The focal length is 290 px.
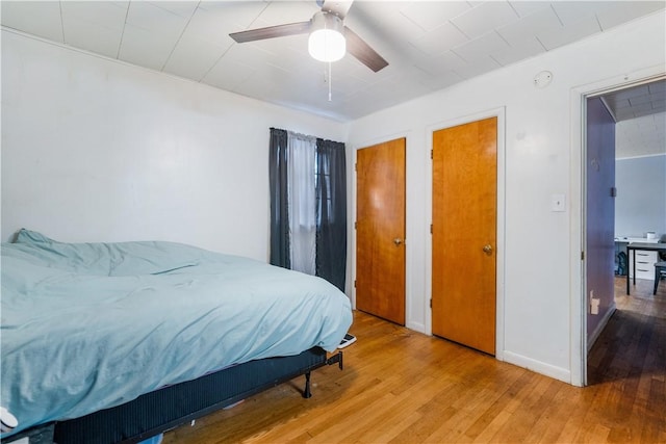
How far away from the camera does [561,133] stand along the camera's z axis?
210cm

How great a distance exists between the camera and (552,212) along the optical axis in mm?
2154

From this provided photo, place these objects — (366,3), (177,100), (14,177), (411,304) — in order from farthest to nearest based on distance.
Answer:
(411,304) > (177,100) > (14,177) > (366,3)

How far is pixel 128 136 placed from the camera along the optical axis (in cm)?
238

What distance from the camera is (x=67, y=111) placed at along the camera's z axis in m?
2.15

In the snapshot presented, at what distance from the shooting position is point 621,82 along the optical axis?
73.3 inches

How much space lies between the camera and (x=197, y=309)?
4.19 ft

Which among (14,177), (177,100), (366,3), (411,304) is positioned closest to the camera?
(366,3)

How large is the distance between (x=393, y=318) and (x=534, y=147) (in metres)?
2.11

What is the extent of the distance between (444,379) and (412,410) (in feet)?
1.57

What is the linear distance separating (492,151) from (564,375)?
175 centimetres

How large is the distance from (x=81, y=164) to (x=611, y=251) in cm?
549

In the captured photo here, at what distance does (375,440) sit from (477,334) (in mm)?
1470

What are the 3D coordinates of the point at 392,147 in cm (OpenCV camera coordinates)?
(66, -83, 324)

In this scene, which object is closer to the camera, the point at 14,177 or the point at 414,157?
the point at 14,177

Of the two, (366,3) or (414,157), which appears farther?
(414,157)

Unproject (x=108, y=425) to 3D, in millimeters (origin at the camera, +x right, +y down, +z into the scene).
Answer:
(-872, 793, 1141)

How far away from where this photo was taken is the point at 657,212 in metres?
5.48

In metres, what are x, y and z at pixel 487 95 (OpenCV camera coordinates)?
(1.31, -1.07, 2.48)

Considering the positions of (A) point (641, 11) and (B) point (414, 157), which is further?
(B) point (414, 157)

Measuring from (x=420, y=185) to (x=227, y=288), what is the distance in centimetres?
220

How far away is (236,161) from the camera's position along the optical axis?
2961 mm

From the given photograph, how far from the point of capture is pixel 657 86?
2.50m
